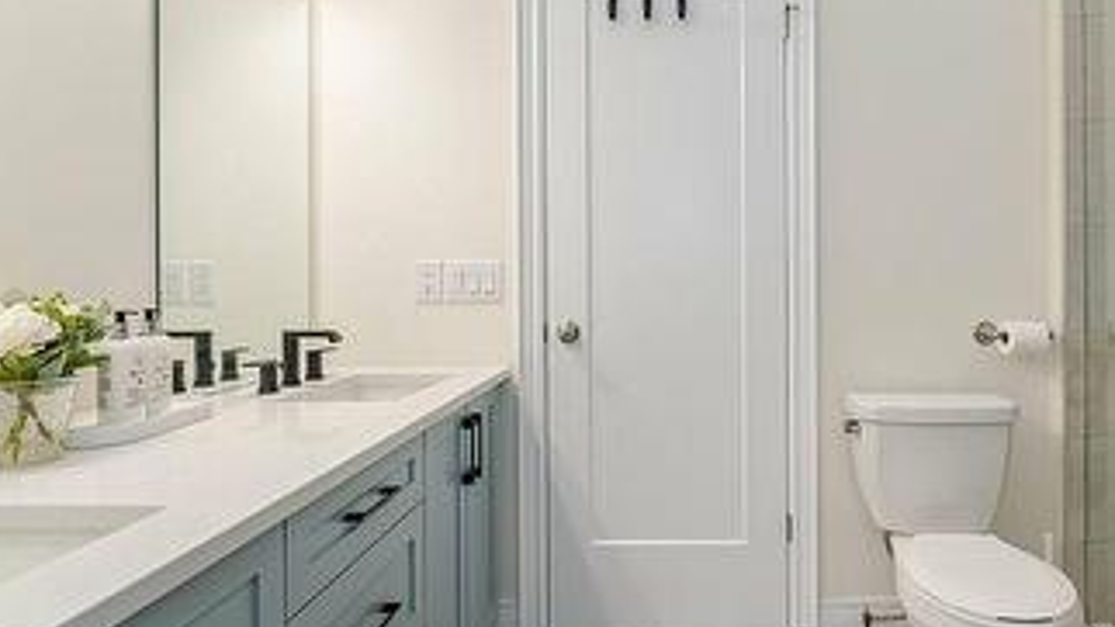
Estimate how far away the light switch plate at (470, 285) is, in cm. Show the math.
Edges: (443, 282), (504, 282)
Real size ≈ 17.6 cm
Size in the image = 504 − 443 = 61 px
Focal length ≈ 870 px
Distance from the camera = focal length × real size / size in the image = 870 × 17.6 / 61 = 251.0 cm
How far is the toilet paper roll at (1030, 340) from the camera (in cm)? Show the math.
Edges: (998, 344), (1055, 343)
Real size ≈ 15.4 cm
Size in the image = √((1055 − 998)² + (344 − 343)²) = 57 px
Distance from the camera = focal length × real size / size in the image = 870 × 15.4 / 57 = 235.1 cm
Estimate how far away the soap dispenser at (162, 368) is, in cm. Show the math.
Edges: (154, 307), (161, 401)
Real size ≈ 16.8 cm
Size in the image = √((161 − 154)² + (401 − 307)²) = 94 px
Distance from the camera = focal length × real size / size in the image = 870 × 16.8 / 94 = 155.5 cm
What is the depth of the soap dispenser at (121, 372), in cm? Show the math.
Edges: (119, 311), (119, 418)
Real size ≈ 18.1 cm
Size in the image = 418 − 311 = 107 px
Distance from the camera = focal length × real size / size in the image = 870 × 18.1 / 107 = 147.2 cm
